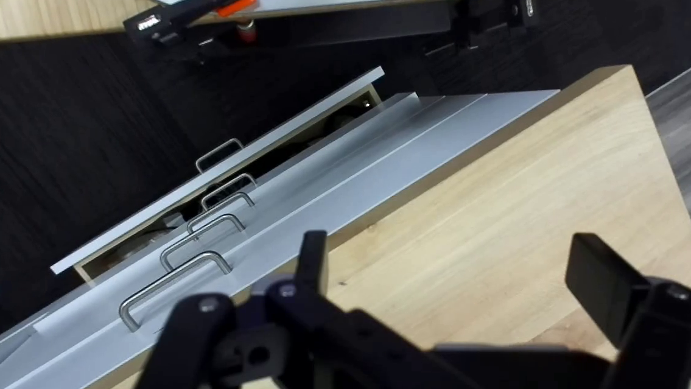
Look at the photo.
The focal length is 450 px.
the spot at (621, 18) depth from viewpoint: 119.0 centimeters
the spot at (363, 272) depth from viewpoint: 32.0 centimeters
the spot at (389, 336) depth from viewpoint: 9.0 centimeters
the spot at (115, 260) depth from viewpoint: 95.4 centimeters
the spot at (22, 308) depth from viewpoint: 115.4 centimeters
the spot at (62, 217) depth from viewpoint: 112.5 centimeters
